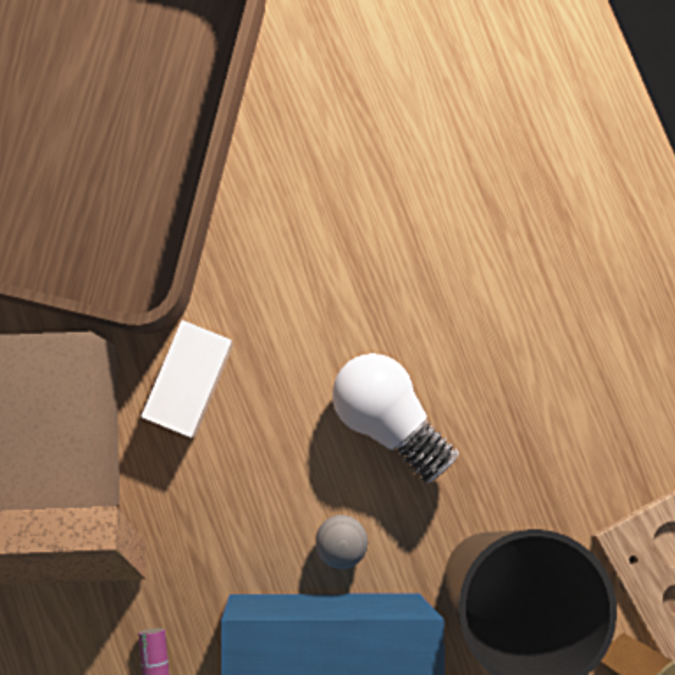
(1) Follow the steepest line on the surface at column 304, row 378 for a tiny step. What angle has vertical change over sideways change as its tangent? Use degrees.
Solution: 0 degrees.
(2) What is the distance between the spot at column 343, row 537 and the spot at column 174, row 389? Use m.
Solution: 0.117 meters.
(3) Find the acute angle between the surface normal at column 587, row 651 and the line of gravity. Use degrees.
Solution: 82 degrees.
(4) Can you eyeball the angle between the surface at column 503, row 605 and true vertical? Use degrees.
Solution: 89 degrees.
